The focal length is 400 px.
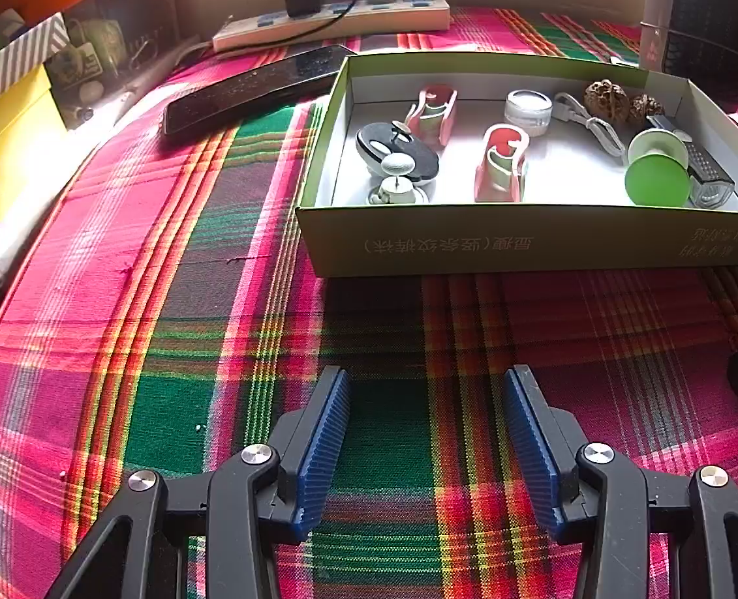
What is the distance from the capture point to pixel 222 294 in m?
0.16

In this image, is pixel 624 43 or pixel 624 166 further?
pixel 624 43

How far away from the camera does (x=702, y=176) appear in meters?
0.14

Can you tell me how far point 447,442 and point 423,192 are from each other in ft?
0.33

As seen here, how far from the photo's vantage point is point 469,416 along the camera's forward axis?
120 mm

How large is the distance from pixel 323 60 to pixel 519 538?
326 millimetres

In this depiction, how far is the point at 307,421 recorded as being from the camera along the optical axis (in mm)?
95

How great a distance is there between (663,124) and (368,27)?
30.1 centimetres

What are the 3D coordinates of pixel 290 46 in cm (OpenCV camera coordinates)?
(-9.0, -25.6, 35.0)

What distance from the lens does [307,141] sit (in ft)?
0.73

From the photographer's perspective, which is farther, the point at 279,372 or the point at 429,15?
the point at 429,15

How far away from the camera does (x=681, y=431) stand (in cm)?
10.1

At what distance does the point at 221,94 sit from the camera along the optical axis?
0.863ft

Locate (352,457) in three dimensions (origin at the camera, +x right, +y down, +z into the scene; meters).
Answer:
(-0.006, 0.049, 0.118)

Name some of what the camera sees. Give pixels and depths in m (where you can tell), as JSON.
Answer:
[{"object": "white power strip", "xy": [399, 17], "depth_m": 0.331}, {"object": "black round disc", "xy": [397, 147]}]

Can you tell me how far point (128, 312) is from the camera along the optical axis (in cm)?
16.3

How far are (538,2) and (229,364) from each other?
58.6cm

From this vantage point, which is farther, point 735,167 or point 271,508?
point 735,167
